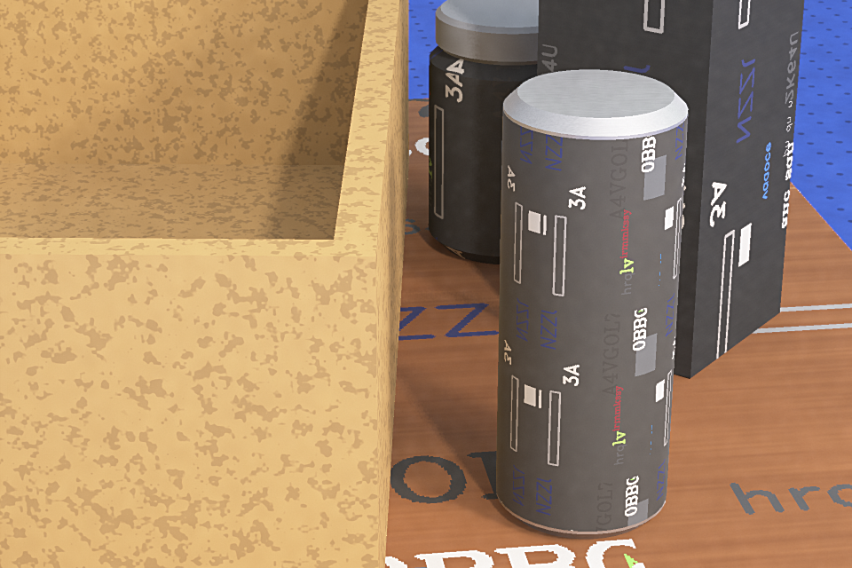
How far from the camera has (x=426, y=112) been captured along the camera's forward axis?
98.3 cm

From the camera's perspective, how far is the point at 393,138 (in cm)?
65.7

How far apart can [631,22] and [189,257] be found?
0.232 m

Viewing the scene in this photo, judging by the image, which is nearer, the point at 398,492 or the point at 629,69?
the point at 398,492

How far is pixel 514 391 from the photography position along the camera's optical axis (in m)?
0.598

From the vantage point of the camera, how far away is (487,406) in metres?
0.691

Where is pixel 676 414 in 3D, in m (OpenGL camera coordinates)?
(0.085, -0.045, -0.685)

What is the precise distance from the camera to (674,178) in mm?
570

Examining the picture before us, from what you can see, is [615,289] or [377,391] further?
[615,289]

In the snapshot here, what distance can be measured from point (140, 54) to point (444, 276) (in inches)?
7.40

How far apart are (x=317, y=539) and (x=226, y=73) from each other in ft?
1.294

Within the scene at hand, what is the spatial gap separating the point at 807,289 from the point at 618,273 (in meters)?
0.233

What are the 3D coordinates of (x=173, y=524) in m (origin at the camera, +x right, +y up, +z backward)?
(-0.067, -0.064, -0.531)

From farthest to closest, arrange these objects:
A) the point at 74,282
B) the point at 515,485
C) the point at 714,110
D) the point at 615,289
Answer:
the point at 714,110 > the point at 515,485 > the point at 615,289 > the point at 74,282

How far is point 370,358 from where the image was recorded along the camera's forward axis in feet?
1.678

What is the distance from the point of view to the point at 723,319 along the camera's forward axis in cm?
72.0

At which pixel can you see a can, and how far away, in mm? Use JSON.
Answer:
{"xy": [588, 299], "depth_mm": 573}

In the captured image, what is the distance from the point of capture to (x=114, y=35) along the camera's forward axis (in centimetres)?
88.2
